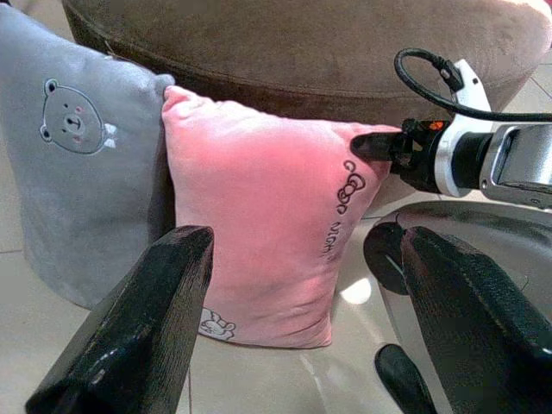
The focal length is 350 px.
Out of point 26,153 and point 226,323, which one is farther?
point 226,323

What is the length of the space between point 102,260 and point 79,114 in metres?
0.206

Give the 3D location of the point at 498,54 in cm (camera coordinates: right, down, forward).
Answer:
(29.2, -20.6, 46.0)

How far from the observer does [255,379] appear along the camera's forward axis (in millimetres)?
566

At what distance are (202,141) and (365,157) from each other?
0.558 ft

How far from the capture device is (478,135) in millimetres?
289

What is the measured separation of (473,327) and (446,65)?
28.3 centimetres

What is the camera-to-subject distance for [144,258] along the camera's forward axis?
7.4 cm

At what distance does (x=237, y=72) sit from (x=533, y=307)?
388 millimetres

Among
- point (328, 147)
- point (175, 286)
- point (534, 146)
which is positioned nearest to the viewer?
point (175, 286)

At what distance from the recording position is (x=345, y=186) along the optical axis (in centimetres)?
37.9

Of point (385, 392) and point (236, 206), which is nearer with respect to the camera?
point (236, 206)

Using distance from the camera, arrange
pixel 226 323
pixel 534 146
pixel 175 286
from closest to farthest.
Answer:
pixel 175 286 → pixel 534 146 → pixel 226 323

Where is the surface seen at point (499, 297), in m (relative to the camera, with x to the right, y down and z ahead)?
(0.042, 0.017, 0.066)

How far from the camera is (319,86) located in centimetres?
41.1

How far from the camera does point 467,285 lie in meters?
0.071

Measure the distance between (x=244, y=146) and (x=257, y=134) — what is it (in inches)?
0.69

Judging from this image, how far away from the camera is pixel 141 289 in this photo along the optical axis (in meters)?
0.065

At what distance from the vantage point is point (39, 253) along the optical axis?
49.2 cm

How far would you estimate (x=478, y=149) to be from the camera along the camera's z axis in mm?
282

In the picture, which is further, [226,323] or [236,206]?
[226,323]

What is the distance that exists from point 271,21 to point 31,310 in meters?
0.567

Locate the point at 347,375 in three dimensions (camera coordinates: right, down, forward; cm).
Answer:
(11.5, 28.1, 59.0)
